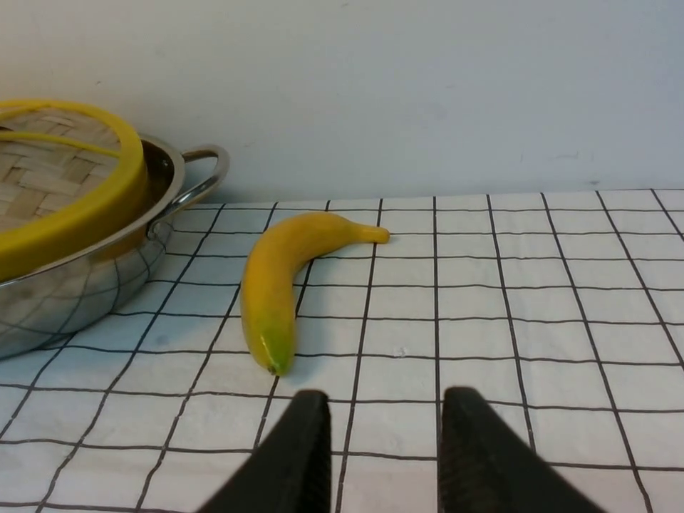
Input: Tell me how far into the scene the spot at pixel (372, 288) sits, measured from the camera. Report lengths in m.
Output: 0.46 m
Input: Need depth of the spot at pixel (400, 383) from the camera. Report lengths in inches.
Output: 15 in
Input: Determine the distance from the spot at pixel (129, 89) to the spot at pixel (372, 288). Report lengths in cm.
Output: 27 cm
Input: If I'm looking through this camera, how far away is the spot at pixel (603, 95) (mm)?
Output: 513 mm
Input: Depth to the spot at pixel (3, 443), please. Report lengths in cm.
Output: 35 cm
